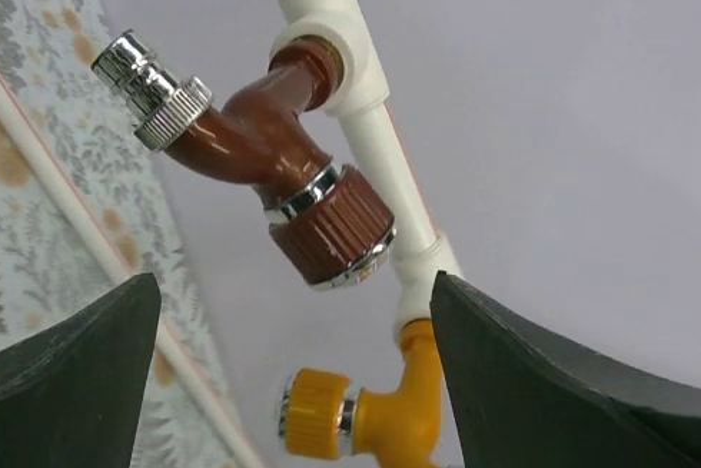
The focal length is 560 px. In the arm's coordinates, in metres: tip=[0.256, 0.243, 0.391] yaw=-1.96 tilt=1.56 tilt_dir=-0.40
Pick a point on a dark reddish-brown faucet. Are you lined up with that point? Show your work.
Dark reddish-brown faucet: at (329, 223)
Going straight down, the gripper lands: left of the image
Gap right in the image: about 0.014 m
Gap up in the image: about 0.027 m
Image right, in the arm's axes = (cos(yaw), sin(yaw)) = (cos(-1.96), sin(-1.96)) = (-0.379, -0.925)
Image up, in the arm's axes = (-sin(yaw), cos(yaw)) = (0.925, -0.379)
Move = gap right * image right + gap up * image up = 0.014 * (-0.379, -0.925) + 0.027 * (0.925, -0.379) = (0.020, -0.023) m
New position = tip + move = (0.256, 0.243) + (0.020, -0.023) = (0.276, 0.220) m
Length of the move = sqrt(0.020^2 + (-0.023)^2) = 0.030 m
Lined up (within 0.02 m)? 0.030 >= 0.02, so no
